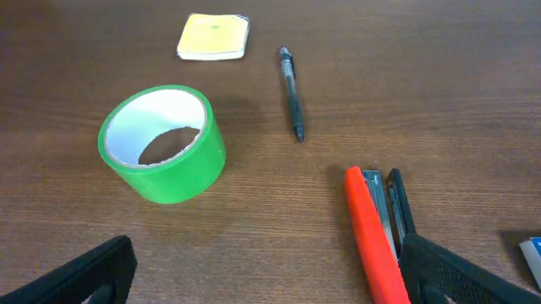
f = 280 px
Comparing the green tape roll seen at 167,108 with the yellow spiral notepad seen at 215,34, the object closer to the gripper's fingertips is the green tape roll.
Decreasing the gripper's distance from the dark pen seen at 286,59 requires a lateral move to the right.
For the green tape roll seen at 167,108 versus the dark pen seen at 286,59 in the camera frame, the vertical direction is down.
